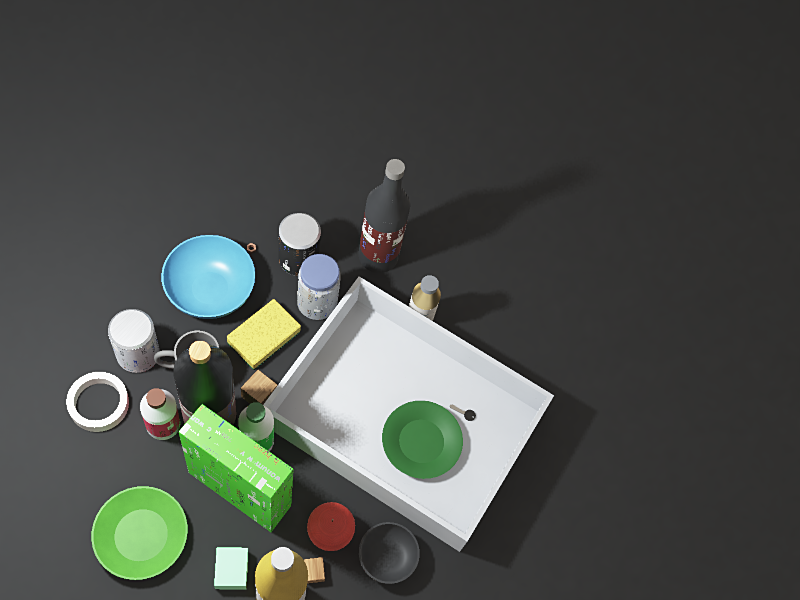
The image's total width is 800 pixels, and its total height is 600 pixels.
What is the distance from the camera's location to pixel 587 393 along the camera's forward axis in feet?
6.170

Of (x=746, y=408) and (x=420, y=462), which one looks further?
(x=746, y=408)

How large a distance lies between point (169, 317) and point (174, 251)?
4.64 inches

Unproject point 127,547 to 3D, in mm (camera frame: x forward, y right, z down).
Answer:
(1669, -437, 397)

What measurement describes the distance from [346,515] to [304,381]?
269 millimetres

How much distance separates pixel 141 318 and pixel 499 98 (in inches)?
34.73

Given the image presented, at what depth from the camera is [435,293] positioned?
1802 millimetres

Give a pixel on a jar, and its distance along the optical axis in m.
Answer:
(318,286), 1.771 m

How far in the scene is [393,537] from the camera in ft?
5.644

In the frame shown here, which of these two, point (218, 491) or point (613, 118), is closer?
point (218, 491)

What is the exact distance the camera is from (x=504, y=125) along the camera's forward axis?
212.1 centimetres

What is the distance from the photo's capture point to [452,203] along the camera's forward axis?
2025mm

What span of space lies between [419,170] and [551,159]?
0.272 m

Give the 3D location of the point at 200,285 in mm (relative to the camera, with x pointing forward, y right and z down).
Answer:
(1885, -361, -26)

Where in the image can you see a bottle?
[160,414]

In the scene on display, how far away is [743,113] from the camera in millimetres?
2204

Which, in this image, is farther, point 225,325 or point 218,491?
point 225,325

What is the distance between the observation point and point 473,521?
167.8cm

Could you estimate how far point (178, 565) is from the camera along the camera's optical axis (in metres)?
1.670
